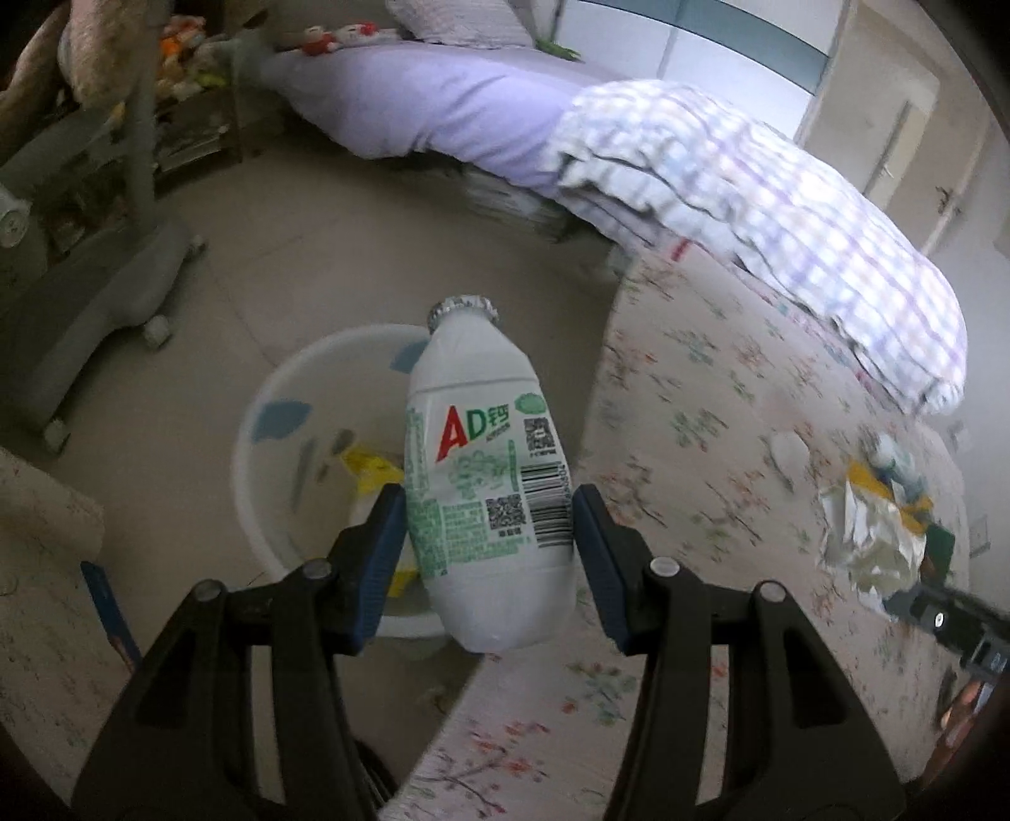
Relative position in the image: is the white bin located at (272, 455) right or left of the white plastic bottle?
left
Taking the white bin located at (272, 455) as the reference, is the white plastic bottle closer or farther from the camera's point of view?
closer
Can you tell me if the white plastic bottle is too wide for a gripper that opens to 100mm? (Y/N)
N
